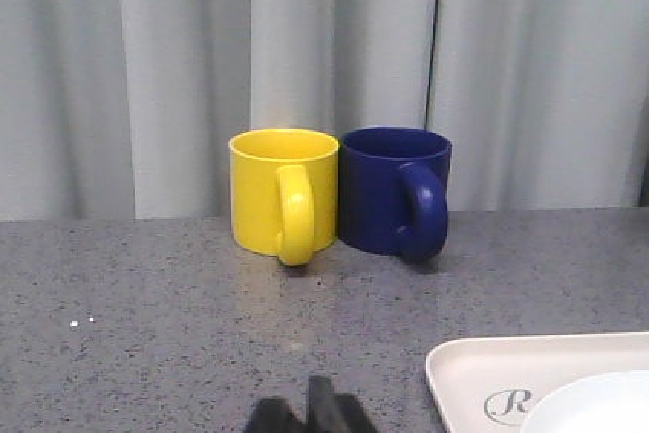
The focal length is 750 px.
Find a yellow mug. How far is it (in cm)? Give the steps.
Pixel: (282, 167)
Endpoints: (231, 197), (337, 197)
Size in pixels = 337 - 231 = 106 px
Physical size ≈ 8.5 cm
Distance from the camera = focal length × physical size / size in pixels = 750 × 8.5 / 106 = 60.1 cm
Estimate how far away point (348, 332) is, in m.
0.495
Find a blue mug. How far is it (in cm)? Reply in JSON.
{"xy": [395, 170], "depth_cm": 56.7}
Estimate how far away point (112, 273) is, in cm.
57.5
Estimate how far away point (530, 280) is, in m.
0.565
